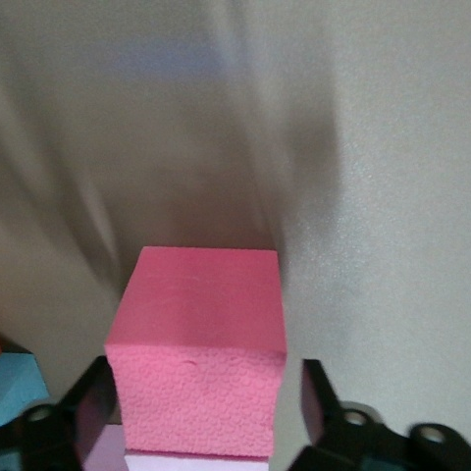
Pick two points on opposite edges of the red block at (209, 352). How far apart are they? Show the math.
Real size ≈ 5.8 cm
Edges: (107, 339), (285, 362)
Size in the image = sqrt((285 - 107)^2 + (362 - 339)^2) = 179 px
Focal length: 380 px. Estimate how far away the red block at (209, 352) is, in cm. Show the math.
Distance from the camera = focal length * real size / size in the image = 380 * 5.8 / 179 = 12.3 cm
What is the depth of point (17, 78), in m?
0.137
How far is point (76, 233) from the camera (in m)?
0.170
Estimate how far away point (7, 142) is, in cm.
15.0
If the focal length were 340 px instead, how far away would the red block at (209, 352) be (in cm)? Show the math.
Distance from the camera = focal length * real size / size in the image = 340 * 5.8 / 179 = 11.0 cm
